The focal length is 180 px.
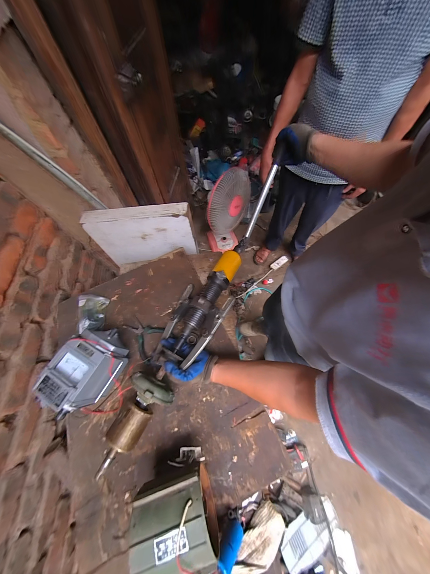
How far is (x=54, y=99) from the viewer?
551 millimetres

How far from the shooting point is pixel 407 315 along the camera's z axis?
0.171 metres

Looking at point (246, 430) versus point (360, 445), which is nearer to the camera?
point (360, 445)

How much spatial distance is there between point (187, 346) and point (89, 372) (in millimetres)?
224

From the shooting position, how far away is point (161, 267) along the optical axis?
638 mm

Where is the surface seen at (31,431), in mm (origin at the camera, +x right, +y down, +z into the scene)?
(-533, 421, 531)

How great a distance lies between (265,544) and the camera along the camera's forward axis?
372 mm

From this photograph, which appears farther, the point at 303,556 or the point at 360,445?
the point at 303,556

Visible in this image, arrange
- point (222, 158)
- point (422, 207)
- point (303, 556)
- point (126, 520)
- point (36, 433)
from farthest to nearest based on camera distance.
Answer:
point (222, 158) > point (303, 556) > point (36, 433) > point (126, 520) > point (422, 207)

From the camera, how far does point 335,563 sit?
0.896m

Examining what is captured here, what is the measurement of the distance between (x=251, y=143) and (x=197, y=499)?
86.12 inches

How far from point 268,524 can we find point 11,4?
1334mm

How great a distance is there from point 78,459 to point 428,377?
2.235ft

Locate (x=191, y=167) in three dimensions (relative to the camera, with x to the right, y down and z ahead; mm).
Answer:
(-200, -1034, 1580)

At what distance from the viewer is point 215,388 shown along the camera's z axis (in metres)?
0.491

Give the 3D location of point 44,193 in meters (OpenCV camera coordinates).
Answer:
(-0.582, -0.320, 0.624)

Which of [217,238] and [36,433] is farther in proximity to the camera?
[217,238]

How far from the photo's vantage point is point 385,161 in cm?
38.0

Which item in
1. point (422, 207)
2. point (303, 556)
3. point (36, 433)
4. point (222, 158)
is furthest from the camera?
point (222, 158)

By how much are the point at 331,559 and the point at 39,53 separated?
2298 millimetres

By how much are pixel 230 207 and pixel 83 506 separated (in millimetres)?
1315

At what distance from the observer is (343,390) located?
9.05 inches

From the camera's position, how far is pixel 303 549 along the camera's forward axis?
885 mm
